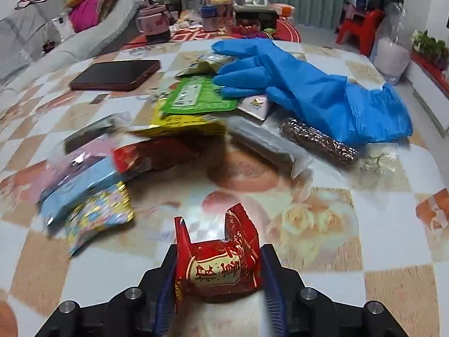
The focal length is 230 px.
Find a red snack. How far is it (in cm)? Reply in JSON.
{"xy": [219, 266], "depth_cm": 9.7}
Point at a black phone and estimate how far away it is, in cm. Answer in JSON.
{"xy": [115, 74], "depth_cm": 27.5}
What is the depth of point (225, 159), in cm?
17.3
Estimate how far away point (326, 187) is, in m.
0.152
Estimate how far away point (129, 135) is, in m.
0.196
